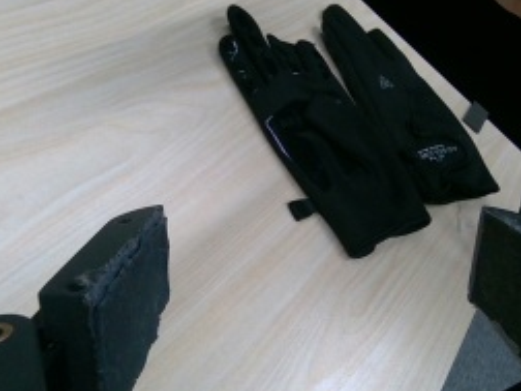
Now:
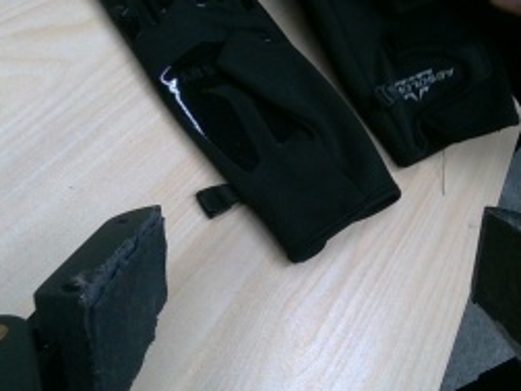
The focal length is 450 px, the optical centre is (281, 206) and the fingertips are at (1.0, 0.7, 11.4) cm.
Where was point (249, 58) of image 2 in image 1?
[325, 113]
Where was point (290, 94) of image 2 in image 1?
[353, 140]
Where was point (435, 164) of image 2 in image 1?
[453, 209]
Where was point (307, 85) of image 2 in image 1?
[365, 136]
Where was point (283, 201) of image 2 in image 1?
[348, 214]
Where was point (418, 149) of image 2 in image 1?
[440, 191]
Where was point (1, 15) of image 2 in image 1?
[167, 73]
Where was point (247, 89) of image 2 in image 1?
[324, 135]
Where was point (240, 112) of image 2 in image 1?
[319, 151]
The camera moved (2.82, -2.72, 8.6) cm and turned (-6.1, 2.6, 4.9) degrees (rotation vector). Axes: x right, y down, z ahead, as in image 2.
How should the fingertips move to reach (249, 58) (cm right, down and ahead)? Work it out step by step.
Match in image 1: (325, 113)
Lens distortion: small
Corrected for the turn = (325, 113) rotated by (6.1, -2.6, -4.9) degrees = (295, 59)
Disparity in x = 295 - 249 = 46 px
Pixels from centre = 295 - 281 = 14 px
Depth = (focal length * move right - pixels from centre * move ahead) / disparity = (450 * 2.82 - 14 * 8.6) / 46 = (1269 - 120.4) / 46 = 1148.6 / 46 = 25.0 cm
Right of the camera = (x - centre x) * depth / focal length = (249 - 281) * 25.0 / 450 = -1.8 cm
Down from the camera = (y - centre y) * depth / focal length = (58 - 206) * 25.0 / 450 = -8.2 cm
From the fingertips = (right, down, depth) - fingertips = (-1.8, -8.2, 25.0) - (1.0, 0.7, 11.4) = (-2.8, -8.9, 13.6) cm
Between the fingers? no
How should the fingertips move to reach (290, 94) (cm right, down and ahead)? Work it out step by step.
Match in image 1: (353, 140)
Lens distortion: small
Corrected for the turn = (353, 140) rotated by (6.1, -2.6, -4.9) degrees = (326, 86)
Disparity in x = 326 - 290 = 36 px
Pixels from centre = 326 - 281 = 45 px
Depth = (focal length * move right - pixels from centre * move ahead) / disparity = (450 * 2.82 - 45 * 8.6) / 36 = (1269 - 387) / 36 = 882 / 36 = 24.5 cm
Right of the camera = (x - centre x) * depth / focal length = (290 - 281) * 24.5 / 450 = 0.5 cm
Down from the camera = (y - centre y) * depth / focal length = (94 - 206) * 24.5 / 450 = -6.1 cm
From the fingertips = (right, down, depth) - fingertips = (0.5, -6.1, 24.5) - (1.0, 0.7, 11.4) = (-0.5, -6.8, 13.1) cm
Between the fingers? no
